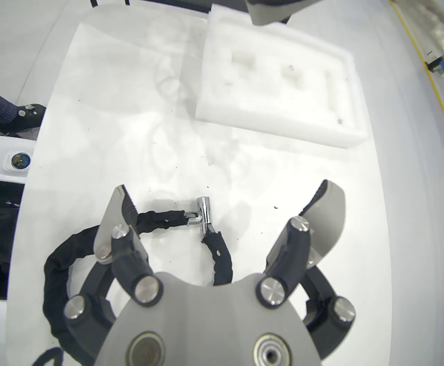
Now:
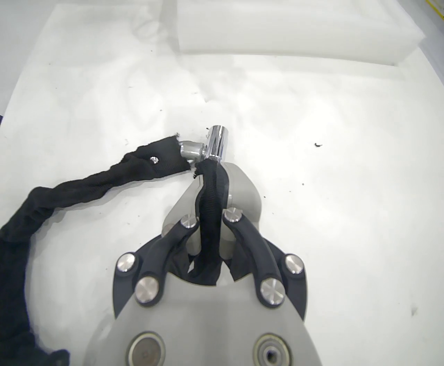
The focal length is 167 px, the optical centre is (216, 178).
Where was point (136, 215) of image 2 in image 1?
[154, 245]
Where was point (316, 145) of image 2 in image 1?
[275, 207]
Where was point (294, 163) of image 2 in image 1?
[260, 218]
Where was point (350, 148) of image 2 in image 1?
[297, 211]
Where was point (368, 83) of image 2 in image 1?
[320, 163]
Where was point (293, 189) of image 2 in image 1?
[256, 236]
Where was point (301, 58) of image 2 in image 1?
[280, 137]
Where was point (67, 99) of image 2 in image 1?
[99, 143]
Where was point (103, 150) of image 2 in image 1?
[131, 194]
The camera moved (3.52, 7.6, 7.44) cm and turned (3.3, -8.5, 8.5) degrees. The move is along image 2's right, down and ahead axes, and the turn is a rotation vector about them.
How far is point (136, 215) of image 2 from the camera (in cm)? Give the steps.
Match in image 1: (154, 245)
Lens distortion: small
With the camera's turn undone = (154, 245) rotated by (-3.3, 8.5, -8.5) degrees = (191, 260)
Parallax in x = 191 - 136 = 55 px
Pixels from centre = 191 - 216 = -25 px
Depth = (focal length * move right - pixels from centre * move ahead) / parallax = (167 * 3.52 - (-25) * 7.44) / 55 = (587.84 - (-186)) / 55 = 773.84 / 55 = 14.1 cm
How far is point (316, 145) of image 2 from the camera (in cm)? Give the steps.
Match in image 1: (275, 207)
Lens distortion: too large to triangulate
Depth: about 16.4 cm
